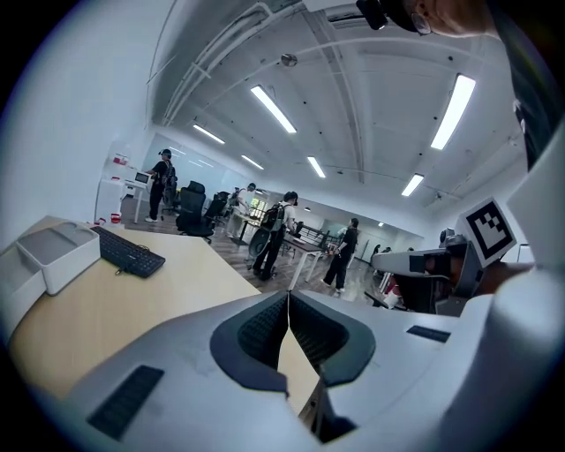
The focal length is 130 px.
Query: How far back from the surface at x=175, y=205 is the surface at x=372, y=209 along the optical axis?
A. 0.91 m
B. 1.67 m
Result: A.
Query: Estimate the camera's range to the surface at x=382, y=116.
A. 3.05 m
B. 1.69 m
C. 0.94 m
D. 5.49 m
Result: B.
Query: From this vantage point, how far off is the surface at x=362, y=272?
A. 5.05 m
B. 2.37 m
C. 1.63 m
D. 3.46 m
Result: A.
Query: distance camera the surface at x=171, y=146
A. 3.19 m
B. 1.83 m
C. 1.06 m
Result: A.
